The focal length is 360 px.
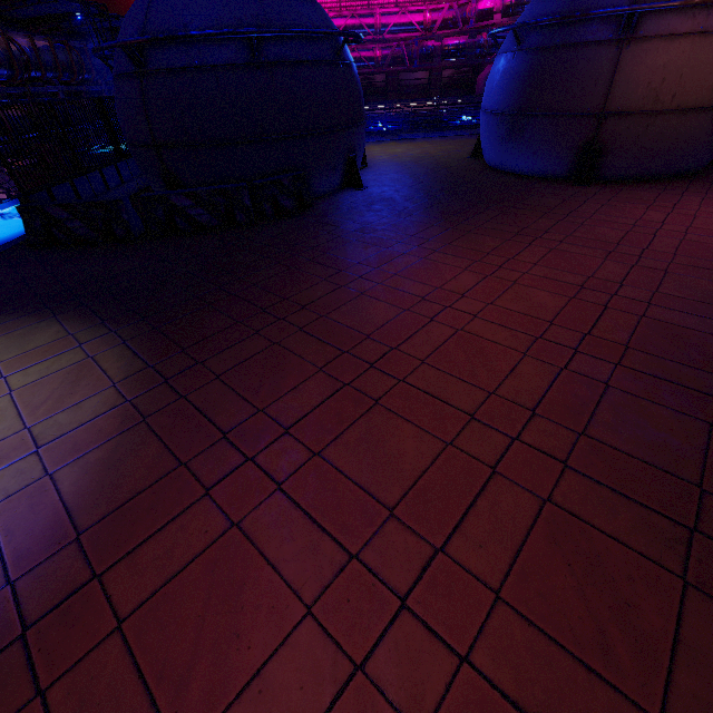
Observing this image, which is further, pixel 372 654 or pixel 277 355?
pixel 277 355

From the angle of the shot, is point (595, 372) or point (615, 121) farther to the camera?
point (615, 121)

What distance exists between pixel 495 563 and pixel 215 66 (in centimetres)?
1099

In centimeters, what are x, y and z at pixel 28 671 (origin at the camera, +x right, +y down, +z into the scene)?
(-201, 192, 218)

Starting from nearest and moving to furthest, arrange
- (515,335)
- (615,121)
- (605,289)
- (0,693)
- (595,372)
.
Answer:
1. (0,693)
2. (595,372)
3. (515,335)
4. (605,289)
5. (615,121)

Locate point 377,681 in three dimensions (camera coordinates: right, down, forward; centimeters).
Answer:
(12, 187, 206)

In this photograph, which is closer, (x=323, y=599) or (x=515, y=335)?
(x=323, y=599)

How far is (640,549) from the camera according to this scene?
2.53 meters

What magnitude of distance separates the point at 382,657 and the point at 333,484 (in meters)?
1.23

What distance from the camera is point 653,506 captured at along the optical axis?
109 inches

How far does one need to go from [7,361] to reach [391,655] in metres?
5.89

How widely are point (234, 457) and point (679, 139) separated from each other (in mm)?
13426

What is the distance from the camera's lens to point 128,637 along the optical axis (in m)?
2.29

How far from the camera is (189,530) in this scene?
2824 millimetres

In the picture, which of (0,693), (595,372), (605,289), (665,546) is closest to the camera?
(0,693)

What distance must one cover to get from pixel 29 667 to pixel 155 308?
470 cm

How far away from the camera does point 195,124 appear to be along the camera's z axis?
883cm

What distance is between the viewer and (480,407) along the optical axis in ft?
12.1

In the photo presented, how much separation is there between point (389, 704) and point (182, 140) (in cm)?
1127

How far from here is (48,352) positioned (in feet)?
16.2

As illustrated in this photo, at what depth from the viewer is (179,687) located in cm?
208

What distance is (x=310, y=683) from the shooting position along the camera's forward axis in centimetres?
206

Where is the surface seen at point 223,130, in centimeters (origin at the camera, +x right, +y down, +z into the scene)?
(-332, -563, 889)
